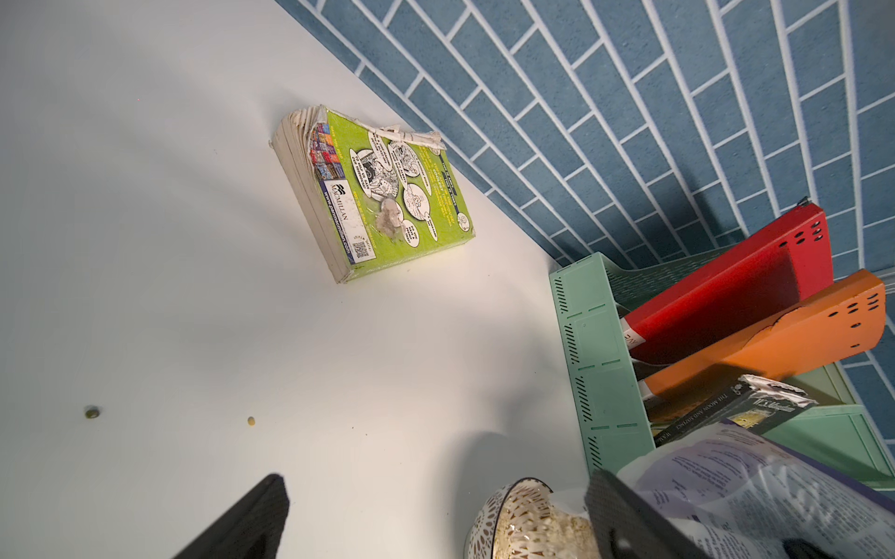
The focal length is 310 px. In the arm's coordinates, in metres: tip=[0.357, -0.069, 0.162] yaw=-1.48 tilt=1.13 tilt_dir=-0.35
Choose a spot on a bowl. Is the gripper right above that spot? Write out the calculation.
Bowl: pixel (507, 525)
Spot straight below the gripper: (278, 479)
Error right in the picture: about 0.168 m
Error up in the picture: about -0.030 m
Picture right, in the arm's axes = (cos(yaw), sin(yaw)) = (cos(-1.48), sin(-1.48)) = (0.091, -0.996)
Picture up, in the arm's axes = (-sin(yaw), cos(yaw)) = (0.996, 0.091)
Move = error right * picture right + error up * picture up = 0.168 * (0.091, -0.996) + (-0.030) * (0.996, 0.091) = (-0.015, -0.170) m
Goal = tip + move = (0.357, -0.069) + (-0.015, -0.170) = (0.342, -0.239) m
Length of the move = sqrt((-0.015)^2 + (-0.170)^2) = 0.171 m
Lined up (within 0.02 m)? 0.171 >= 0.02, so no
